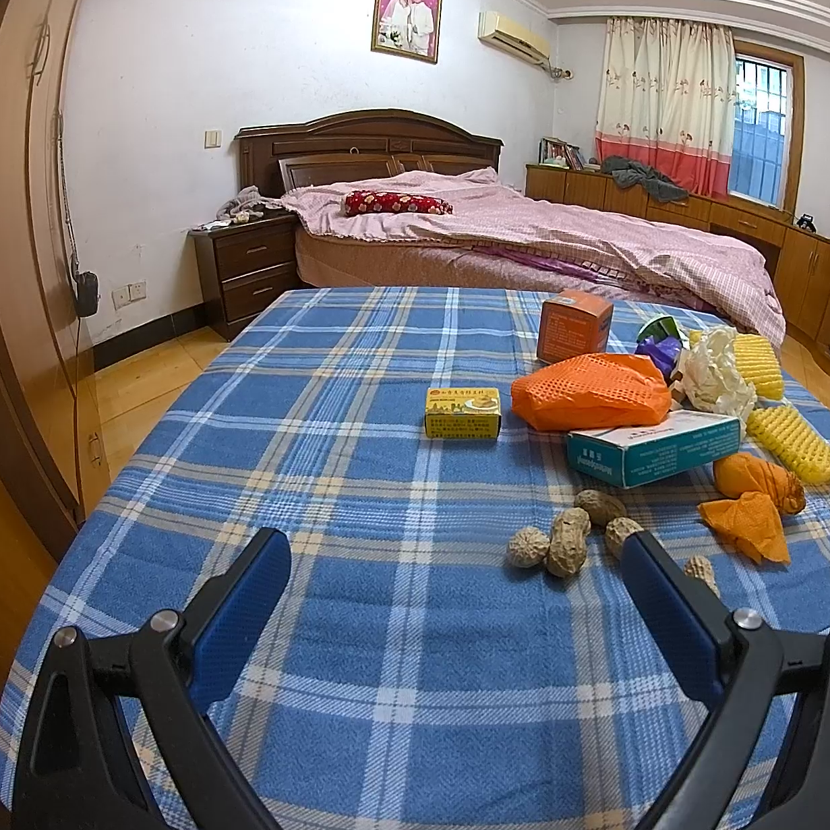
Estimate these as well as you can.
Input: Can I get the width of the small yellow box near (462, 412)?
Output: Just about 4.1cm.
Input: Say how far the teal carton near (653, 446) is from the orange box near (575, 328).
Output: The distance is about 13.8cm.
